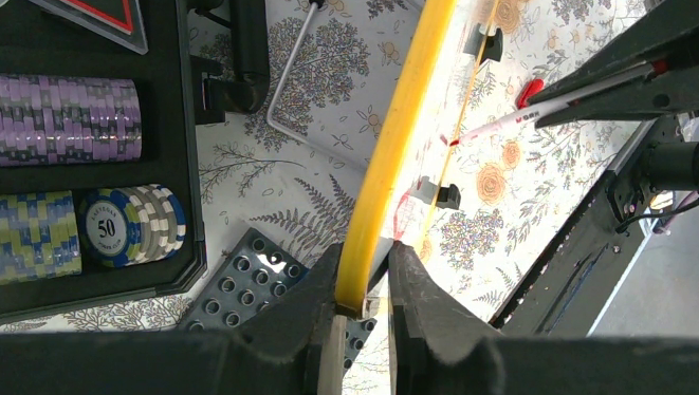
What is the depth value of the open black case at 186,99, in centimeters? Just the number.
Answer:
24.2
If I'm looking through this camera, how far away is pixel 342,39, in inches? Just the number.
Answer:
13.6
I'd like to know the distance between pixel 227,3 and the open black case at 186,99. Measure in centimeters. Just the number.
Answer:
8.8
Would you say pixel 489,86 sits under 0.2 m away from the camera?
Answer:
No.
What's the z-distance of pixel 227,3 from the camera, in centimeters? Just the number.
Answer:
29.2
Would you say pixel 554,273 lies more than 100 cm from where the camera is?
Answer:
No.
